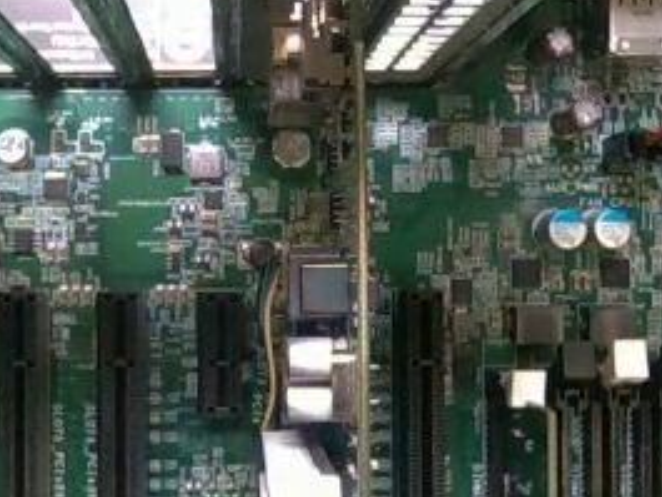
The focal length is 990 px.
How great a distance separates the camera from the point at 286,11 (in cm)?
15.0

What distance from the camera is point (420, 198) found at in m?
0.212

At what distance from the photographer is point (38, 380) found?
0.201m

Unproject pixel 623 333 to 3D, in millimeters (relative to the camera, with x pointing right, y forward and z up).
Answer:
(60, 211, -18)

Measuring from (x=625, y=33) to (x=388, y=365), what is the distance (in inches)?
3.22

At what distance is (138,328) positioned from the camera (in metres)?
0.203

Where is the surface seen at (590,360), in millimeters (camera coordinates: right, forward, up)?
(50, 197, -22)

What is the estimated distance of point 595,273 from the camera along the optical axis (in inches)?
8.46

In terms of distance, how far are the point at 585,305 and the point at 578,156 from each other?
0.104ft

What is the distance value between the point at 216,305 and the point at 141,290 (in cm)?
1.7

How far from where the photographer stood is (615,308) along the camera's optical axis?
212 mm

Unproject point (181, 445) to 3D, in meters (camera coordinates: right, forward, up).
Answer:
(-0.032, 0.206, -0.042)

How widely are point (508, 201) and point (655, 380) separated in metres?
0.047

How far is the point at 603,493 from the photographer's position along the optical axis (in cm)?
21.2

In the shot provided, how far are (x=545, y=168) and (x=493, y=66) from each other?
24 millimetres

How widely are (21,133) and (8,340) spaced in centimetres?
4.4

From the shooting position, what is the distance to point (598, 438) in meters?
0.211

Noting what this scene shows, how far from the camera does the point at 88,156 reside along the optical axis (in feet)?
0.671
